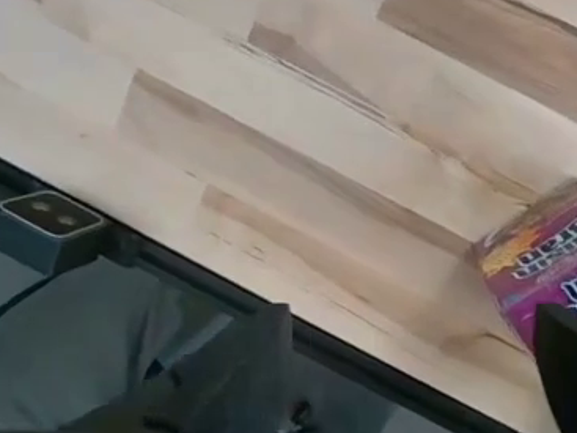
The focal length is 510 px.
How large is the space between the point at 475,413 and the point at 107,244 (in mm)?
261

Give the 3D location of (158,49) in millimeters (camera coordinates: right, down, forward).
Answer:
(-77, -101, 328)

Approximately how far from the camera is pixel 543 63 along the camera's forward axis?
0.870 feet

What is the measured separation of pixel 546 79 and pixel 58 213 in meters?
0.295

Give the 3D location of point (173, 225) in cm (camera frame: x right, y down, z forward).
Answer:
(-7.2, 0.6, 34.4)

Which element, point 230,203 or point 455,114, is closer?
point 455,114

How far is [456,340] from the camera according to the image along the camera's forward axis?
30.3 centimetres

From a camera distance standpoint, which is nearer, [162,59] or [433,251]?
[433,251]

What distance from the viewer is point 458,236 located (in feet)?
0.961

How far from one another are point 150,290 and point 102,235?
5.0 cm

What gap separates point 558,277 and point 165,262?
0.249 m

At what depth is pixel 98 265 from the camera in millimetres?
364

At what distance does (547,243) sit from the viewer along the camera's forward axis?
0.684 ft

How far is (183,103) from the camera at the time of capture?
0.329m

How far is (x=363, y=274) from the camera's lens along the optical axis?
0.313 meters

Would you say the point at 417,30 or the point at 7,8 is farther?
the point at 7,8

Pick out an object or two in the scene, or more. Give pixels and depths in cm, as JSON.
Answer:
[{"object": "black frame rail", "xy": [172, 259], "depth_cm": 34.7}]

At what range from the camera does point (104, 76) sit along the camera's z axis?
13.41 inches
